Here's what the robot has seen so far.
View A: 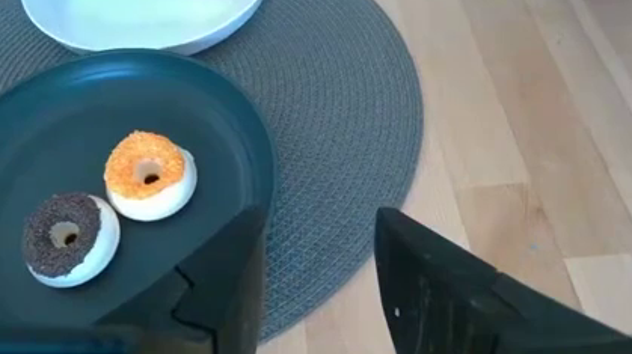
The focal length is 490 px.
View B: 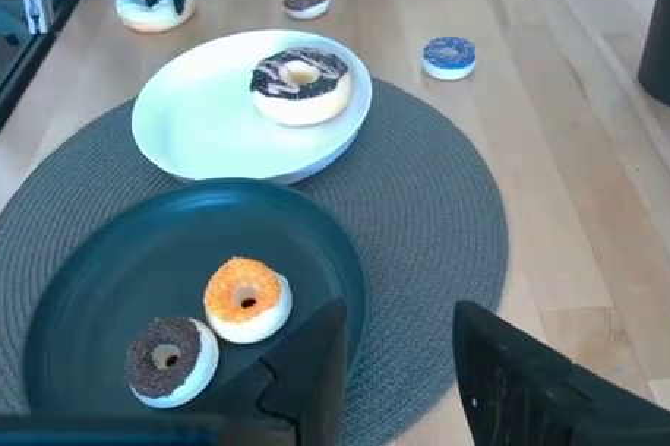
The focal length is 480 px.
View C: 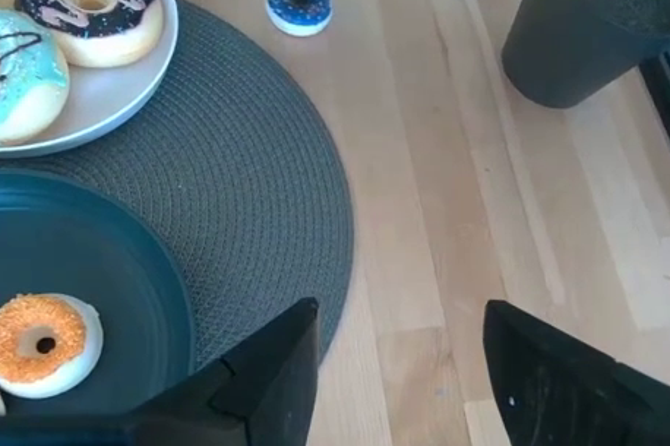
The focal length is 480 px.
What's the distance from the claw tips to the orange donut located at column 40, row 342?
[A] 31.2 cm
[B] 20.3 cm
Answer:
B
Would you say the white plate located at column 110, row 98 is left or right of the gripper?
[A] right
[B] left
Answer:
B
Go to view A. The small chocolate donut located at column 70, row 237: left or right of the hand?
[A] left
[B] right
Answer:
A
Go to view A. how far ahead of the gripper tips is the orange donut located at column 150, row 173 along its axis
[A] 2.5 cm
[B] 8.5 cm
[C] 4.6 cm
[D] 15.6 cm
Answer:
D
